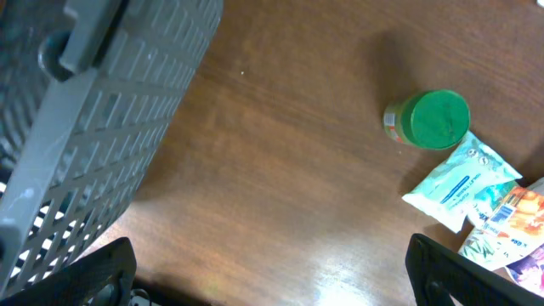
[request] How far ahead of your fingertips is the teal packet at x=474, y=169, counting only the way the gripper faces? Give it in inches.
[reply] Still 9.1 inches.
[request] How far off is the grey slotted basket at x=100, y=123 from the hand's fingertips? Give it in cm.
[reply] approx 14.4 centimeters
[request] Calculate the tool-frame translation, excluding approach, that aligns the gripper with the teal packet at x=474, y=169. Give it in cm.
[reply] The gripper should go 25.4 centimeters to the right and 9.7 centimeters down.
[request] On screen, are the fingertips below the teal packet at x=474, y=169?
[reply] Yes.
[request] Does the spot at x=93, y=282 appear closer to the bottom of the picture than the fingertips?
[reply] Yes.
